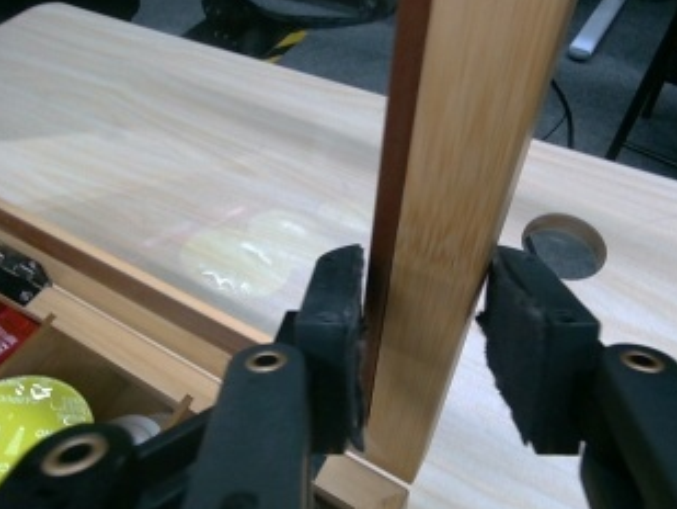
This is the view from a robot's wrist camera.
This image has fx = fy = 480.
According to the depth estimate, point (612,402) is 5.9 centimeters from the camera.
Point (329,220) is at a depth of 30.6 centimeters.
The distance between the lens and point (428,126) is 6.5 centimeters.
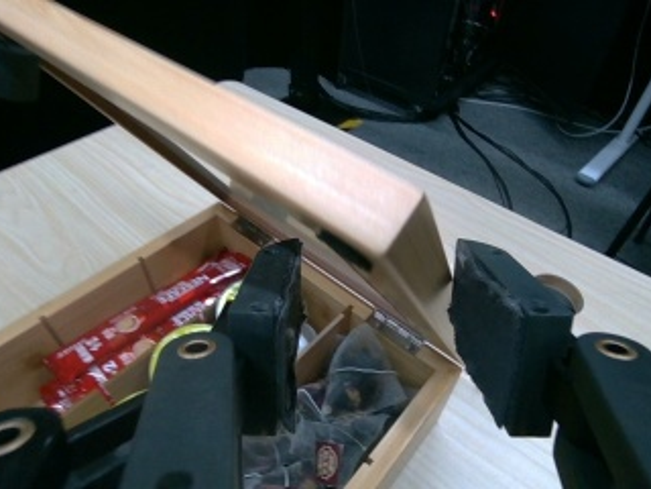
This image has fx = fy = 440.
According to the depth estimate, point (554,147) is 173.6 centimeters from the camera.
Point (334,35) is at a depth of 173.4 centimeters.
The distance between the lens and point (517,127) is 183.6 centimeters.
